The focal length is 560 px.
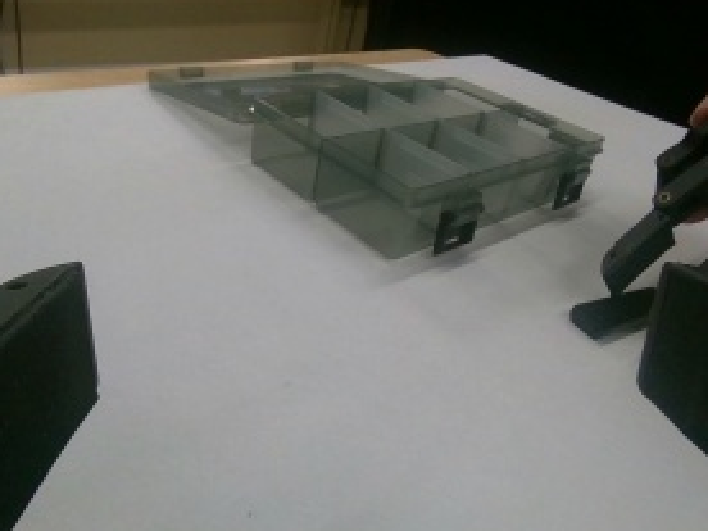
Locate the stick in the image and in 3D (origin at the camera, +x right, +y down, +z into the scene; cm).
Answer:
(611, 314), at (12.0, 2.3, 27.0)

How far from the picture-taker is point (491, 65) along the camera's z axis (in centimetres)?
69.4

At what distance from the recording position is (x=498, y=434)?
0.205 meters

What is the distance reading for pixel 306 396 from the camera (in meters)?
0.201

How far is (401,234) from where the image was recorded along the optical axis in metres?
0.272

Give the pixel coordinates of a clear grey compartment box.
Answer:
(416, 144)

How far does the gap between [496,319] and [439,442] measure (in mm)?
84

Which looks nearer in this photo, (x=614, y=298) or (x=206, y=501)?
(x=206, y=501)

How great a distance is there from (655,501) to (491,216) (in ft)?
0.568

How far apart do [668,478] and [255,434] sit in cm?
14.7

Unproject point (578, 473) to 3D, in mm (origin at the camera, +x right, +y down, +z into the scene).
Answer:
(77, 72, 198)

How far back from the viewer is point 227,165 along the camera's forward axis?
33.8 centimetres

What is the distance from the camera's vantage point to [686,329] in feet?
0.297

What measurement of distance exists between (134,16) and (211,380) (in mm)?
1561

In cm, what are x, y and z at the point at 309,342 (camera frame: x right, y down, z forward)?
(-1.9, 3.1, 22.5)

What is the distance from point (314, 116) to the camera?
1.173ft

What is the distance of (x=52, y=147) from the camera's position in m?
0.318

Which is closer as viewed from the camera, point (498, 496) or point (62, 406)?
point (62, 406)
